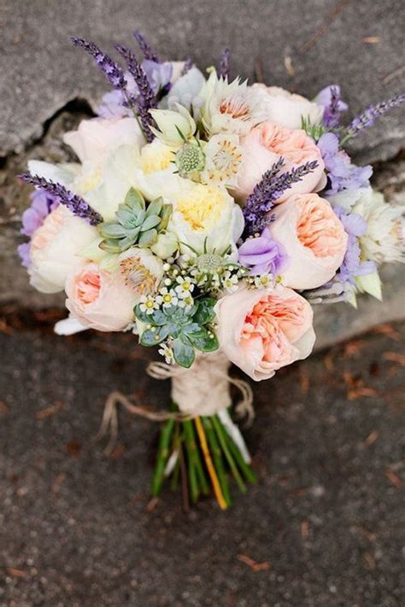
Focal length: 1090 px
How wide is the cream rose located at column 264, row 329 where the fingers would close on it? (Unit: centimeters) Leave out the unit. 6.8
Need depth of the white rose located at column 57, row 248 from the camera. (Unit: centimeters) Leave out the unit. 80.8
The white rose located at column 57, row 248 — real length? (Unit: centimeters) Leave out the unit. 6.2
how far away is the purple lavender sprig located at column 143, row 89 from the camera in this shot
(Unit: centimeters) Leave out the unit. 77.5
